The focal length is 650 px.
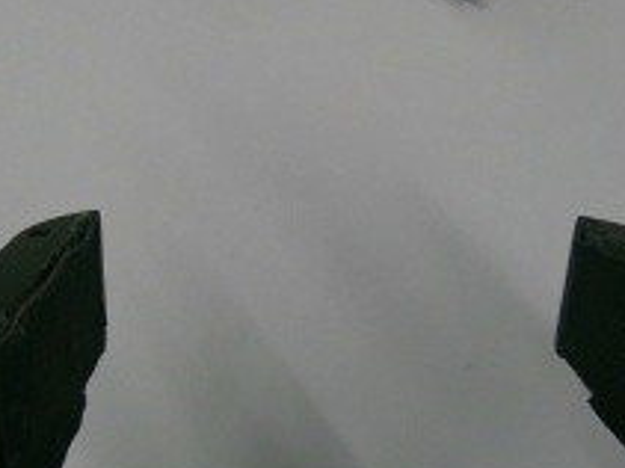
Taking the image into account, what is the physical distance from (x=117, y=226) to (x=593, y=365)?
0.410 feet

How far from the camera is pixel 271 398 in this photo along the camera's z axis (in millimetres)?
155

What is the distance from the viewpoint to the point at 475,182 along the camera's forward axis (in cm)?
19.4

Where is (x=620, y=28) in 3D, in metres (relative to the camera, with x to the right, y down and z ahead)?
(0.110, -0.074, 0.235)

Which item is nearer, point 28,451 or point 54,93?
point 28,451

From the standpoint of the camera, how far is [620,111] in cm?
21.4

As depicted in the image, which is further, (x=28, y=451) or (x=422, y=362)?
(x=422, y=362)

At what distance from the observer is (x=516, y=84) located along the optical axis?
21.5 centimetres

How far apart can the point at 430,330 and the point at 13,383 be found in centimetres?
11.9

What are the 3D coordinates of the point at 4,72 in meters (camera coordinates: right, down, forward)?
(-0.100, -0.052, 0.200)

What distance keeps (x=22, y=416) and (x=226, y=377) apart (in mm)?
89

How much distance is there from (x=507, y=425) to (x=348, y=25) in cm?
13.9

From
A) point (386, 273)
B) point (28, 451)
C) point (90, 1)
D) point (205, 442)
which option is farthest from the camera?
point (90, 1)

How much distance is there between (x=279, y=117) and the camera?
0.654 feet

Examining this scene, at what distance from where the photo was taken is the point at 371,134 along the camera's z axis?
0.199 meters

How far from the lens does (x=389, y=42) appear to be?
0.220 m

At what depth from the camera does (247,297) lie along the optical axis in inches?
6.60

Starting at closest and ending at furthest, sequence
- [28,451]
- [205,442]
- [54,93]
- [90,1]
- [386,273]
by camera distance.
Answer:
[28,451]
[205,442]
[386,273]
[54,93]
[90,1]

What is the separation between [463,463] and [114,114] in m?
0.138

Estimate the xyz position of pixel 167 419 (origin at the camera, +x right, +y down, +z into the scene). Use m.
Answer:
(-0.034, 0.043, 0.150)

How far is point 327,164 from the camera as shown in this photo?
7.55 inches

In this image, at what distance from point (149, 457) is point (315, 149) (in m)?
0.098

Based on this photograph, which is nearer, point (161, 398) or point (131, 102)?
point (161, 398)
